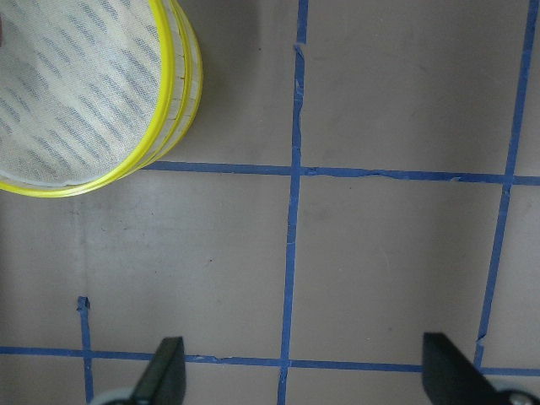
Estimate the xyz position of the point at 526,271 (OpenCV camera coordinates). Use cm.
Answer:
(29.7, 8.0, 45.6)

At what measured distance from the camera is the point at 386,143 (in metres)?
0.429

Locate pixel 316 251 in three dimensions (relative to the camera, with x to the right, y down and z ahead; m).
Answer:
(0.052, 0.056, 0.455)

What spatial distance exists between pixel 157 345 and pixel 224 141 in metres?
0.264

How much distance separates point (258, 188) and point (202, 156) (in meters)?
0.072

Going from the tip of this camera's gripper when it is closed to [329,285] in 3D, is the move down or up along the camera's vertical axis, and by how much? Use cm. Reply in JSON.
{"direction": "down", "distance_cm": 4.1}

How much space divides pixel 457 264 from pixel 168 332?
13.94 inches

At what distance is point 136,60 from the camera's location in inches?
13.01

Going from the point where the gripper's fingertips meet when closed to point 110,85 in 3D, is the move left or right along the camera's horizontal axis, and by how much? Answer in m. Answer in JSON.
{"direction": "left", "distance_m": 0.149}

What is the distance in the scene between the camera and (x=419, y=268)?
0.458 meters

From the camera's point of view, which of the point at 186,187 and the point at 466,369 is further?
the point at 186,187

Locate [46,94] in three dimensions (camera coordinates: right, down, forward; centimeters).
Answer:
(-19.5, -9.4, 33.9)

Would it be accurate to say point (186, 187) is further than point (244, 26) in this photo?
Yes

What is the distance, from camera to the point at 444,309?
46.7 centimetres

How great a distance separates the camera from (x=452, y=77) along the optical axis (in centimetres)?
41.4

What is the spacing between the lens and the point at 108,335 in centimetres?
48.2

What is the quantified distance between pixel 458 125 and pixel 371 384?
0.326 metres

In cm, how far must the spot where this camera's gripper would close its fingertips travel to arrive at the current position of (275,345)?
34.2

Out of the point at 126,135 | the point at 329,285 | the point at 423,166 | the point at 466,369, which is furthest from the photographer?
the point at 329,285

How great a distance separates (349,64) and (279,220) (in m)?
0.185

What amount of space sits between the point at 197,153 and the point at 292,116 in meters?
0.113

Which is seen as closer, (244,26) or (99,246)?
(244,26)

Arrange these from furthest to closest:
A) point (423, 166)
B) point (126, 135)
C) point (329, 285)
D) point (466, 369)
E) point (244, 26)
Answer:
1. point (329, 285)
2. point (423, 166)
3. point (244, 26)
4. point (126, 135)
5. point (466, 369)

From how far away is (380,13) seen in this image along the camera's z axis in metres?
0.403

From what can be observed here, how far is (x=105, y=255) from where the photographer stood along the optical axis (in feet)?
1.513

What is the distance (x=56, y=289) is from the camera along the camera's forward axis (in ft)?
1.545

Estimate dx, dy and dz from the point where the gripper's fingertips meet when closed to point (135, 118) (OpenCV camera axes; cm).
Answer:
(-13.0, -13.0, 18.0)
